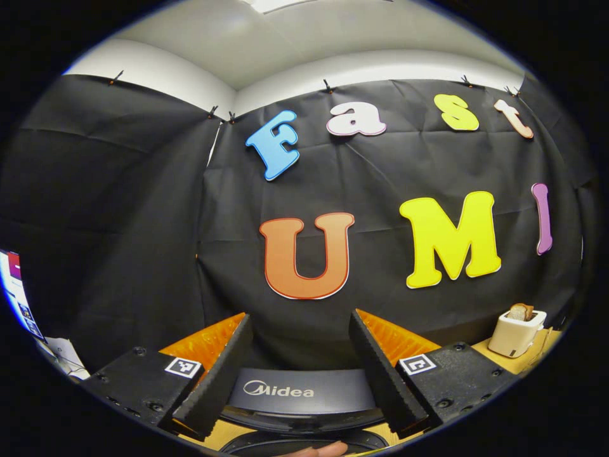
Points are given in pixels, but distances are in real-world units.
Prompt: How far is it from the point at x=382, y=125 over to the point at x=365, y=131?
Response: 73mm

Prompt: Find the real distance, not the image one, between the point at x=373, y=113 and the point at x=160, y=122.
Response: 875mm

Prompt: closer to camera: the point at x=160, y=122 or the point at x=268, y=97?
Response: the point at x=160, y=122

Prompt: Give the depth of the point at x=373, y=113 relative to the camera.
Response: 626mm

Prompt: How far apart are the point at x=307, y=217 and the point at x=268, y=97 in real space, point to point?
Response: 954mm

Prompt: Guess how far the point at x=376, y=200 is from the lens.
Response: 588mm

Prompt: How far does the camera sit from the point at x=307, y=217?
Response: 656mm

